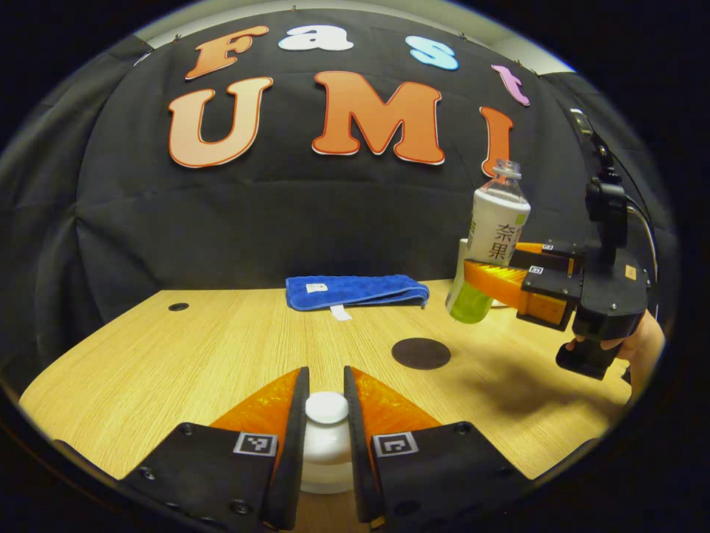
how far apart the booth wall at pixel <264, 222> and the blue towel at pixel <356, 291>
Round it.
approx. 31 cm

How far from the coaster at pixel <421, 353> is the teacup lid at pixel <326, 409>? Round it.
approx. 28 cm

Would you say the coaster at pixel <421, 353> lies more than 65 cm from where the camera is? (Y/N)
N

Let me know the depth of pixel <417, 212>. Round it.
approx. 63 cm

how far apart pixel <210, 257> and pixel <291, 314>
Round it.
approx. 31 cm

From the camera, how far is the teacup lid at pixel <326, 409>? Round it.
approx. 10 cm

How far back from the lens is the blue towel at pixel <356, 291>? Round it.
approx. 56 cm

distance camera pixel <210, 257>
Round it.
approx. 57 cm

